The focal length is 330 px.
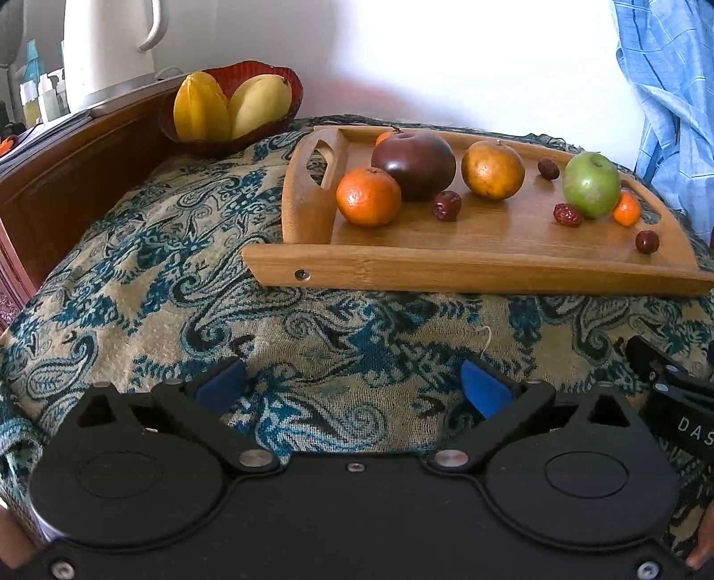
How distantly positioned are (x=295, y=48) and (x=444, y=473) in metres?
0.697

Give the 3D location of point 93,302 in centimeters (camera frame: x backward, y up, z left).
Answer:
(-18.6, -1.5, 19.0)

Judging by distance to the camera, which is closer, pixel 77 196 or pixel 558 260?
pixel 558 260

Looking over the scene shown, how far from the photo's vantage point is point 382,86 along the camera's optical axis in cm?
57.2

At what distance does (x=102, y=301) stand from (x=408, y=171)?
9.25 inches

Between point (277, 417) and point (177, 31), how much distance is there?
30.46 inches

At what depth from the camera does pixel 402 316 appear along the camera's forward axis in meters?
0.172

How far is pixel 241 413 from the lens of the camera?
0.134 metres

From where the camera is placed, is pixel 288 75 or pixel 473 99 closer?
pixel 288 75

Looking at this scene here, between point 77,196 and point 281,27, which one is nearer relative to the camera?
point 77,196

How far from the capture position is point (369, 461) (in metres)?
0.061

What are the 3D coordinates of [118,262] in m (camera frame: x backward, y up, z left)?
(-0.215, 0.016, 0.188)

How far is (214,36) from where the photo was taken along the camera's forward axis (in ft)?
1.644

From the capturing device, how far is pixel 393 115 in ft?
1.994

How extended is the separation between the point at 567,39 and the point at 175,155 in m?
0.780

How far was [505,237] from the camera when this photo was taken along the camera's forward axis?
0.217 m

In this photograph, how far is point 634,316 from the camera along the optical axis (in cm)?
16.7
